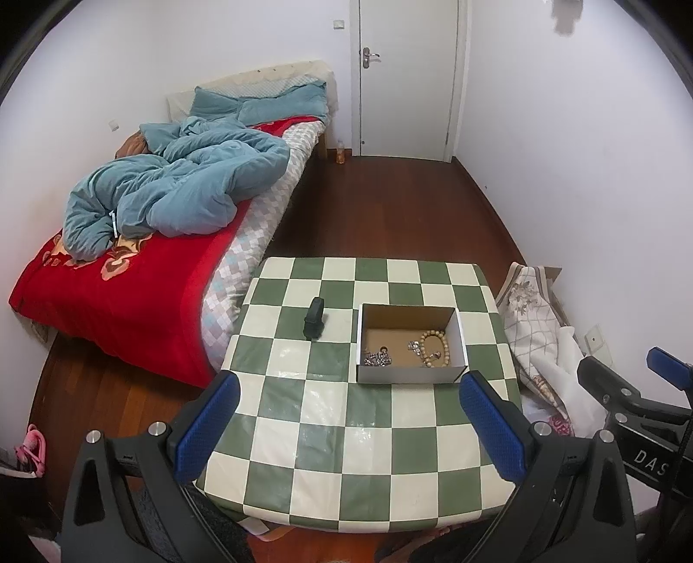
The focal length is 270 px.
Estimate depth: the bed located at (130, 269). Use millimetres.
Around 578 mm.
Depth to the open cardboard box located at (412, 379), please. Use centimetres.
Around 42.6 cm.
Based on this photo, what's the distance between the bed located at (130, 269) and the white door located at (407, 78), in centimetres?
Around 228.9 cm.
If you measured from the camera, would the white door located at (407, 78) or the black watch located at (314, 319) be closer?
The black watch.
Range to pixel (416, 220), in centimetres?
Around 154.6 cm.
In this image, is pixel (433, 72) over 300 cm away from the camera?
No.
